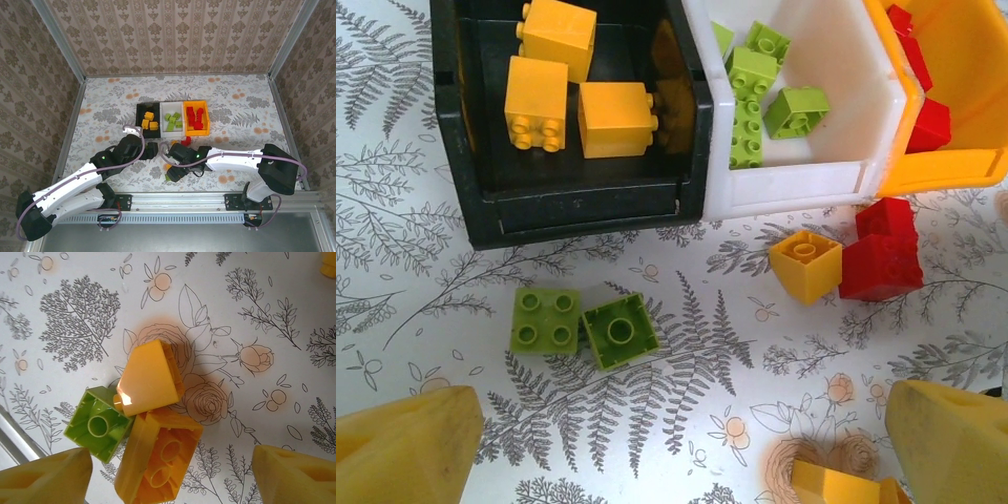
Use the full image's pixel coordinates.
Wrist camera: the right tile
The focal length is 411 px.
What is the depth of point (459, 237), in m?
0.223
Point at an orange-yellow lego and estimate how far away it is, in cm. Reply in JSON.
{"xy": [806, 265], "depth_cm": 23.6}
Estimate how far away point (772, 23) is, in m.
0.321
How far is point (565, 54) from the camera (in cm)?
24.7
